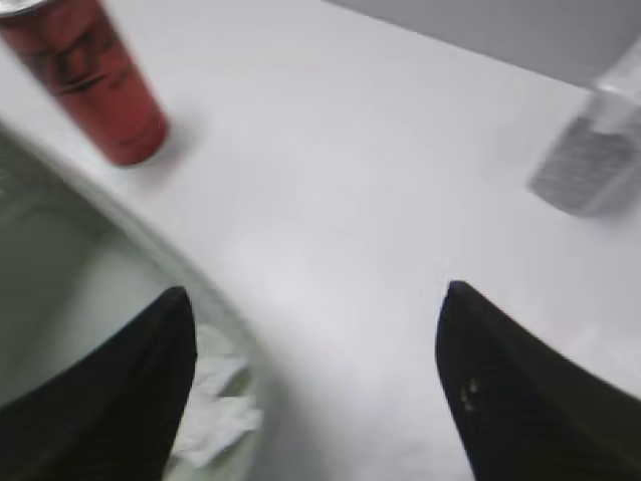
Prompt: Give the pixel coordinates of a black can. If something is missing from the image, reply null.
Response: null

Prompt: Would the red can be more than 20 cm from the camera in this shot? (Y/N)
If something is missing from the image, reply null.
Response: Y.

